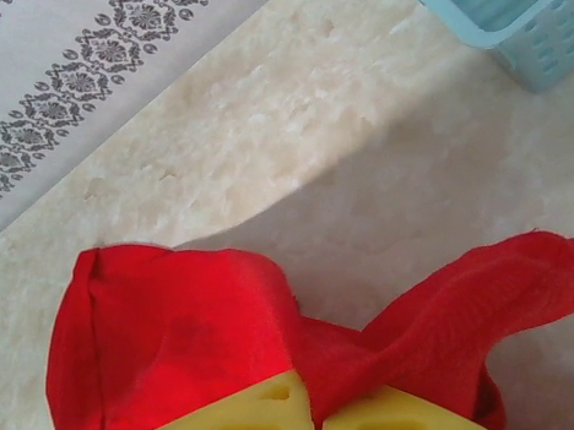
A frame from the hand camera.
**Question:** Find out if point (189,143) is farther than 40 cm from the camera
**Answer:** Yes.

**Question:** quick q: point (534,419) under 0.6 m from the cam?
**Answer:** Yes.

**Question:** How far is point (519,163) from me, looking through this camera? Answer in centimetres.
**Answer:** Approx. 28.5 cm.

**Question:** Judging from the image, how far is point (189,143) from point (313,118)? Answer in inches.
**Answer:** Approx. 6.4 in.

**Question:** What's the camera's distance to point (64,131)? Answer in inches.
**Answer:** Approx. 24.2 in.

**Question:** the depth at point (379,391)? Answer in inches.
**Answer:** Approx. 3.1 in.

